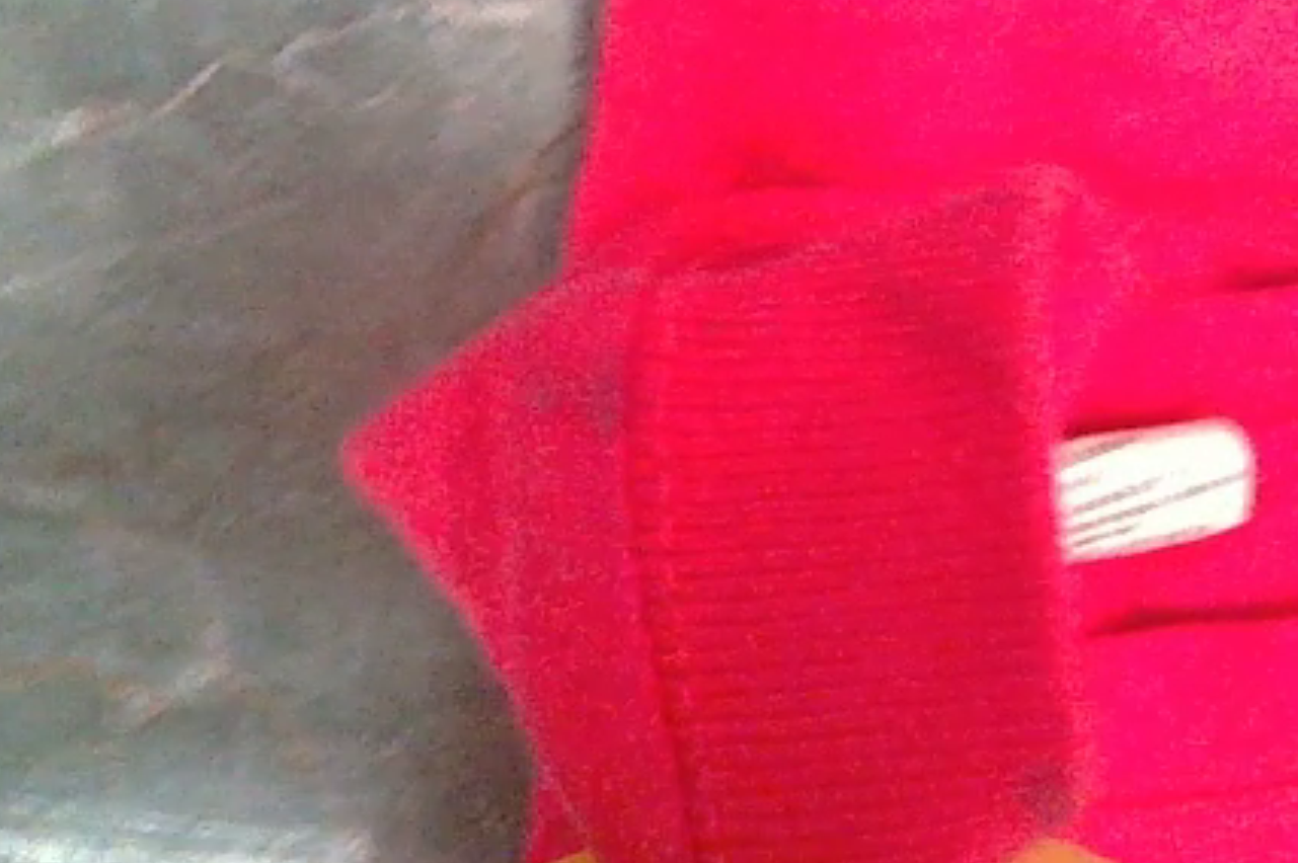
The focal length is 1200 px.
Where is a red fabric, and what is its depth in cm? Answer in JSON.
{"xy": [1028, 123], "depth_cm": 12.0}
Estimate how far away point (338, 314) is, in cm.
11.4
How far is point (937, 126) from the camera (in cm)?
11.6
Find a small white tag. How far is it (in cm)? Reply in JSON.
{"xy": [1156, 487], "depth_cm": 12.2}
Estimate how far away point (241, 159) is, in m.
0.108
